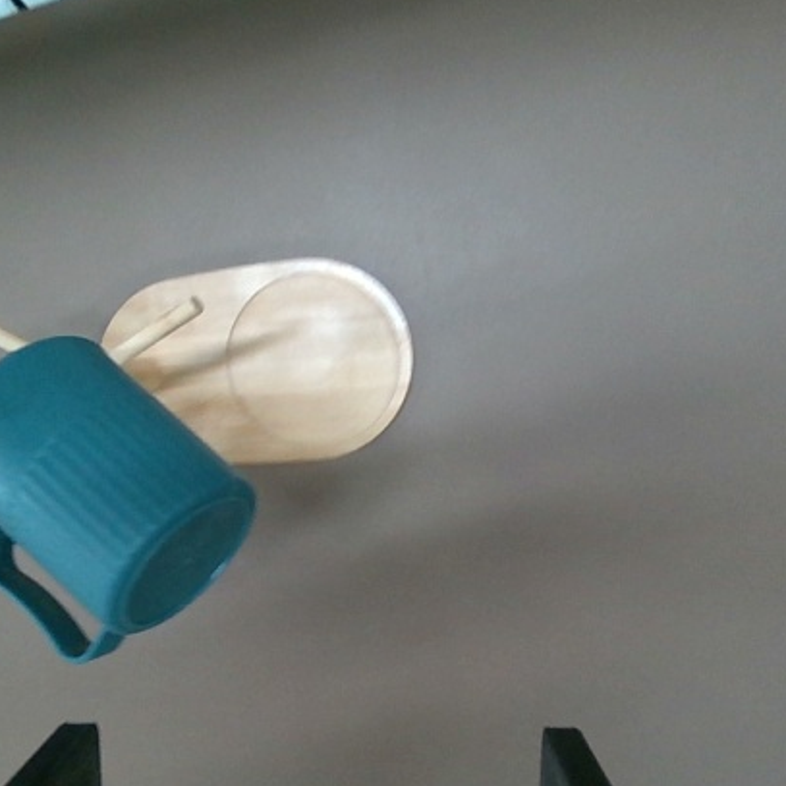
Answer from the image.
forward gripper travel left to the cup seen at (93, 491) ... 101 mm.
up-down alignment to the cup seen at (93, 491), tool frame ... 42 mm up.
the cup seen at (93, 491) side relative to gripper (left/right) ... Left.
